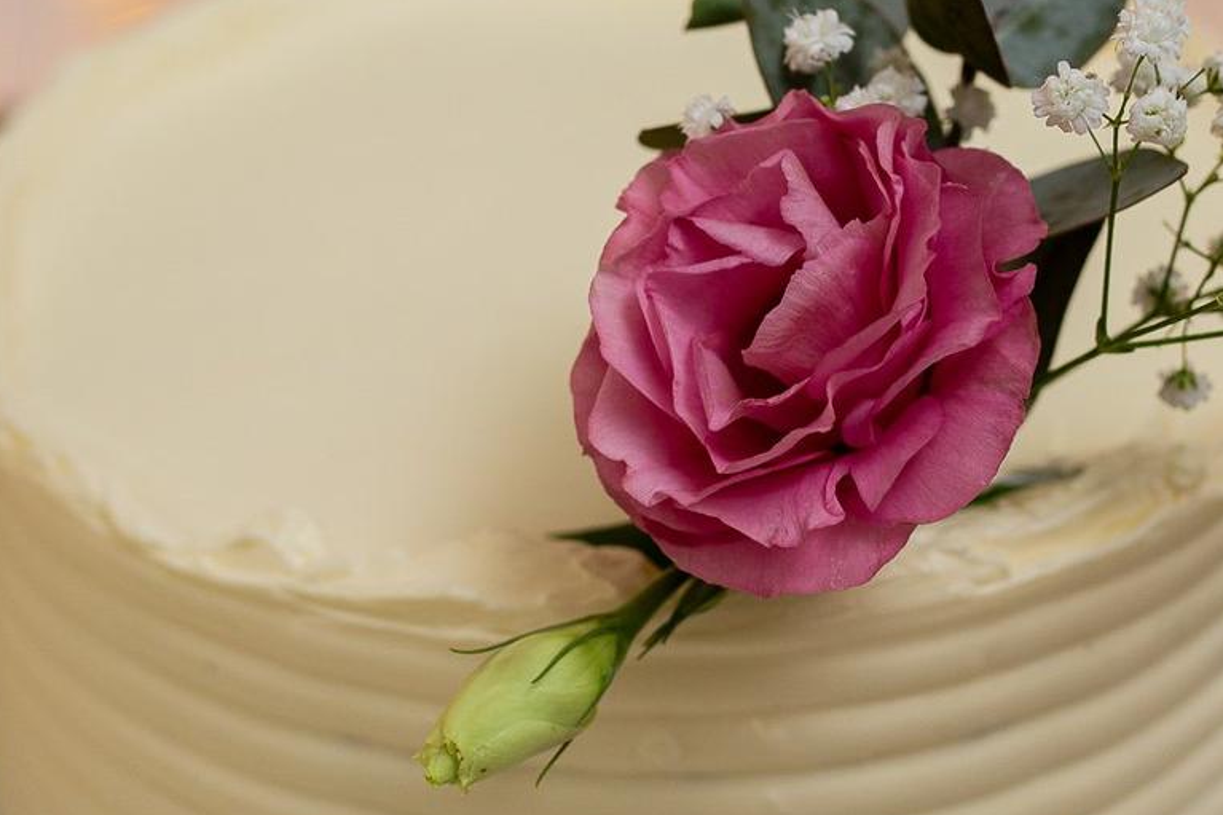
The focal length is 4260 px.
Q1. If I drew a straight line from the flower bud seen at column 526, row 700 to the pink rose seen at column 807, row 342, how long would it be? I need it in cm. A rough figure will do. Spell it out.
A1. five centimetres

Q2. How long is the flower bud seen at column 526, row 700 from one end to the other? I need it in cm. A rough figure will do. Spell it out.
A2. three centimetres

Q3. Does the flower bud seen at column 526, row 700 fit in 3 centimetres of space side to side?
A3. yes

